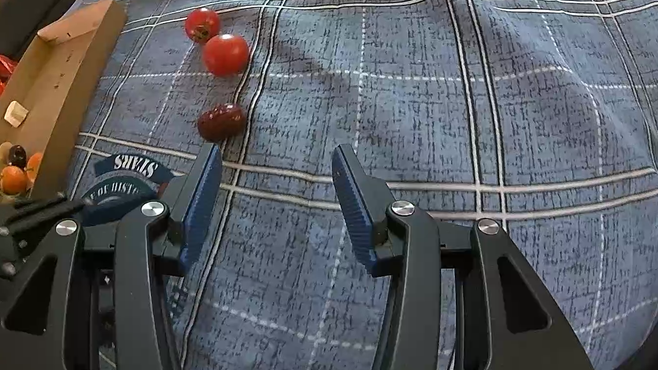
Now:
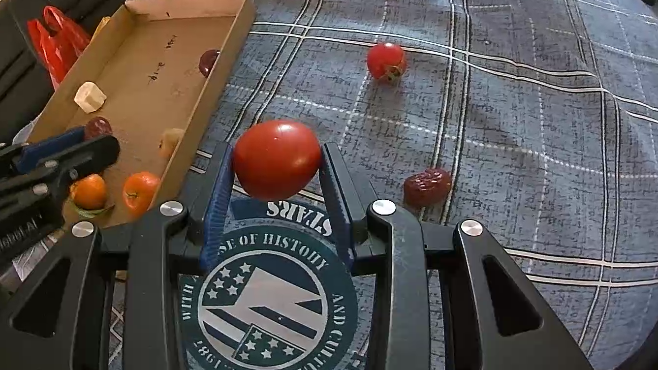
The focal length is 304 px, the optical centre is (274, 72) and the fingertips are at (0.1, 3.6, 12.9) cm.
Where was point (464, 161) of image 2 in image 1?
[266, 94]
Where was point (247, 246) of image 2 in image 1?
[102, 196]
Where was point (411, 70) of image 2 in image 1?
[230, 27]
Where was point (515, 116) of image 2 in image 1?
[326, 42]
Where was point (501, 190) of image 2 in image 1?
[305, 115]
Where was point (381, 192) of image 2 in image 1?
[190, 134]
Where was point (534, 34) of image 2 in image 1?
out of view
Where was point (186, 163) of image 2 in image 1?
[68, 143]
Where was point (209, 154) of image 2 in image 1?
[87, 133]
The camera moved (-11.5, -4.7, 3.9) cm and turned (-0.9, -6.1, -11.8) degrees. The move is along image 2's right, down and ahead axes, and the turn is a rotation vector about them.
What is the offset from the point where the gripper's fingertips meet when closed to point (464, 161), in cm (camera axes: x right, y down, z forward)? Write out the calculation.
In image 1: (266, 94)
Lens distortion: too large to triangulate
Depth ≈ 17.0 cm
Right of the camera ≈ 12.9 cm
Down from the camera ≈ 6.0 cm
From the fingertips = (right, down, depth) - fingertips = (12.9, 6.0, 17.0) - (0.1, 3.6, 12.9) = (12.8, 2.4, 4.1) cm
Between the fingers? no
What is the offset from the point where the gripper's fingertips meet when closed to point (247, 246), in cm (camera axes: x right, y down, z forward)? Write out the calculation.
In image 1: (102, 196)
Lens distortion: too large to triangulate
Depth ≈ 17.7 cm
Right of the camera ≈ -1.8 cm
Down from the camera ≈ 11.5 cm
From the fingertips = (right, down, depth) - fingertips = (-1.8, 11.5, 17.7) - (0.1, 3.6, 12.9) = (-1.9, 7.9, 4.8) cm
Between the fingers? no
